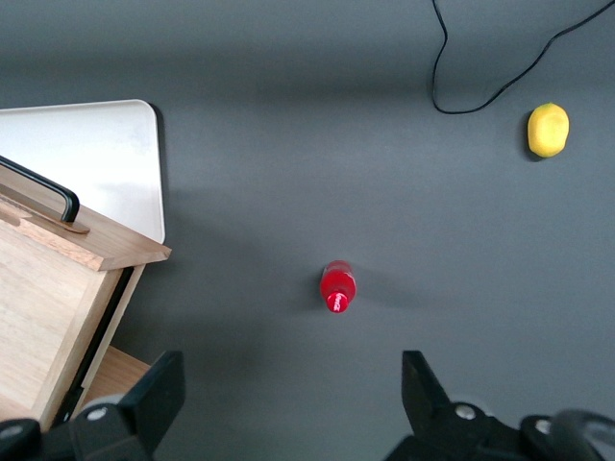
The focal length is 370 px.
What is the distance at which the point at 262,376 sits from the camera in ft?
2.175

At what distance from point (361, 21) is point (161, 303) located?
0.598 meters

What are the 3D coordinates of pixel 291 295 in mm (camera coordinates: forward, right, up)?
(649, -36, -113)

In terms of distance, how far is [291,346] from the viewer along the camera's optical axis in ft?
2.152

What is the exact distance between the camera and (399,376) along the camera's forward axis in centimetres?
64.8

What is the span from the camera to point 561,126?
1.846ft

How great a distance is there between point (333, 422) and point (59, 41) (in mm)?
831

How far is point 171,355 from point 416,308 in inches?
22.04

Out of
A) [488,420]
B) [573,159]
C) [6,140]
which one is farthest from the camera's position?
[6,140]

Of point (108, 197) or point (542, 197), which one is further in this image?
point (108, 197)

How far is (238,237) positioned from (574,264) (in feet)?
1.875

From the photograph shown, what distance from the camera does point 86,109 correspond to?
0.648 meters

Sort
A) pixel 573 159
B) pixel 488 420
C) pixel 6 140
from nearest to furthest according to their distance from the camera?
1. pixel 488 420
2. pixel 573 159
3. pixel 6 140

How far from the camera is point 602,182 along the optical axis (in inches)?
23.86

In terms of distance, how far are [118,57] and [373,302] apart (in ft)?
2.017

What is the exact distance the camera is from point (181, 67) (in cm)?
63.4

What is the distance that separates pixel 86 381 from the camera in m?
0.440

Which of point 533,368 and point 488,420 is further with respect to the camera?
point 533,368

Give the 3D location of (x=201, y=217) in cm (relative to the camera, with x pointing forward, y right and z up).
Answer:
(64.9, -19.5, 2.3)

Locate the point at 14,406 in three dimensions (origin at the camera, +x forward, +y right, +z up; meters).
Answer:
(0.460, -0.372, -0.221)

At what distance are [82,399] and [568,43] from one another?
87.1 cm

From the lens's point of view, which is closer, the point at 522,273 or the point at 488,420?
the point at 488,420

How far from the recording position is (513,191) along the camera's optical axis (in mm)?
615
